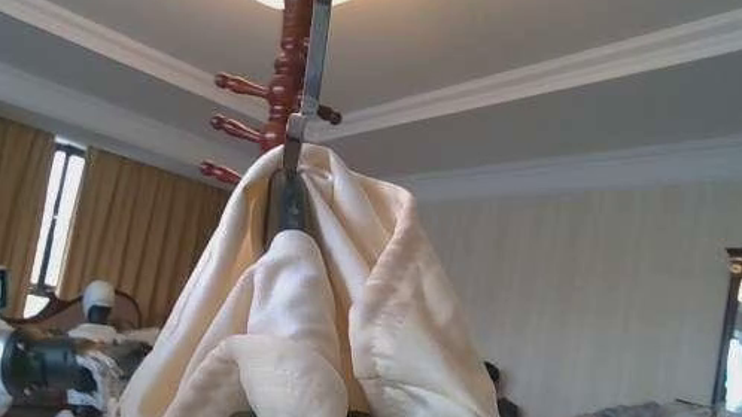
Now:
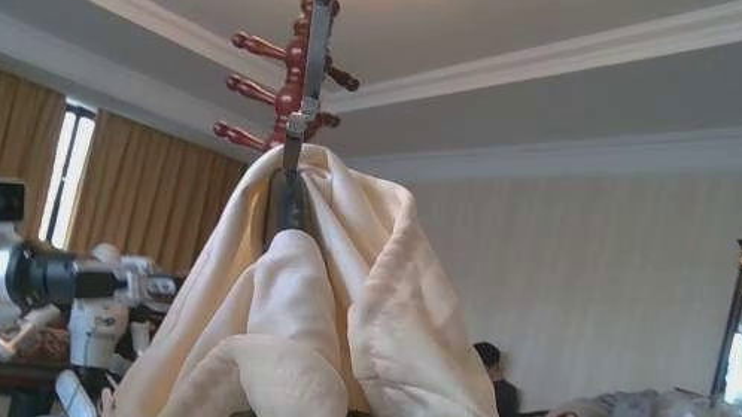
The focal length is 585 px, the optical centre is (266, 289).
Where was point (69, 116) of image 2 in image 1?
[59, 155]
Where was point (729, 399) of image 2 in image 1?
[730, 408]
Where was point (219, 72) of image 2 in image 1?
[206, 108]
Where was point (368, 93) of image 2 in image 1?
[353, 120]
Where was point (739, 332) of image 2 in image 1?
[736, 338]
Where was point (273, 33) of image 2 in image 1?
[254, 72]
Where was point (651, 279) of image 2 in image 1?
[644, 291]
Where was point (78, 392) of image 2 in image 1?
out of view
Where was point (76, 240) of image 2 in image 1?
[70, 277]
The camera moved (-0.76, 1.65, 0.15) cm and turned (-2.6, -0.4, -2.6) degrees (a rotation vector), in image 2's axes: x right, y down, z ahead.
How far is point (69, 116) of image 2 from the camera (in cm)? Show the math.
Same point in image 1: (59, 155)
Lens distortion: small
Corrected for the turn = (59, 155) rotated by (2.6, 0.4, 2.6) degrees = (68, 118)
Disparity in y = 118 - 116 = 2 px, too small to triangulate
Depth ~ 485.3 cm
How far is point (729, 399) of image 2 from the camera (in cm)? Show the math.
Same point in image 1: (730, 408)
Lens distortion: small
Corrected for the turn = (730, 408) rotated by (2.6, 0.4, 2.6) degrees = (727, 402)
Disparity in y = 402 - 399 = 3 px, too small to triangulate
Depth ~ 289.1 cm
